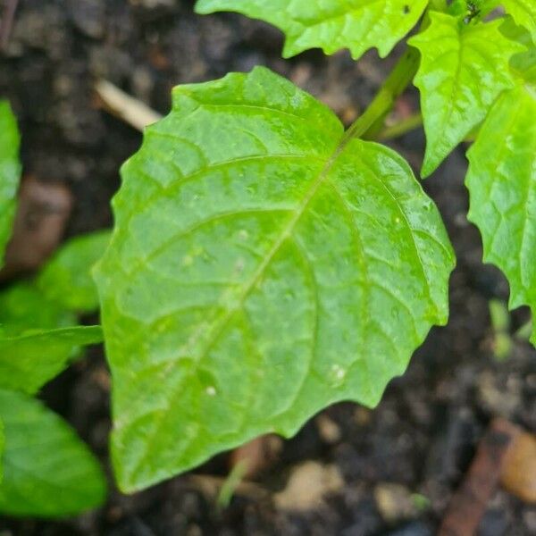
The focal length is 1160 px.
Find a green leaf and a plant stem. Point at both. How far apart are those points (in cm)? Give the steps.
Green leaf: pixel (259, 275), depth ≈ 17.7 cm
Plant stem: pixel (386, 96), depth ≈ 20.5 cm
Gap across the image ≈ 3.8 cm
Depth gap = 20.5 - 17.7 = 2.8 cm
Total distance = sqrt(gap across the image^2 + depth gap^2) = sqrt(3.8^2 + 2.8^2) = 4.7 cm
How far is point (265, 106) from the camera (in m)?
0.192
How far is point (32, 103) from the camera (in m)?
0.267
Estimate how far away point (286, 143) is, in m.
0.190
